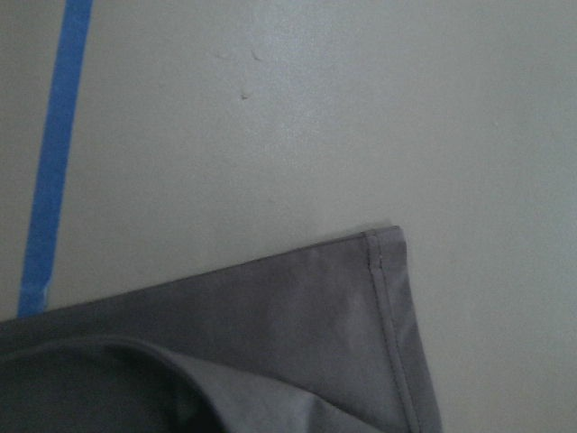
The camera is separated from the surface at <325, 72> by 21 cm.
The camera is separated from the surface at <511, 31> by 26 cm.
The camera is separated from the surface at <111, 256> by 17 cm.
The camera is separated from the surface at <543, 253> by 25 cm.
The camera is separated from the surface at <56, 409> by 15 cm.
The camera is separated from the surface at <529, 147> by 26 cm.
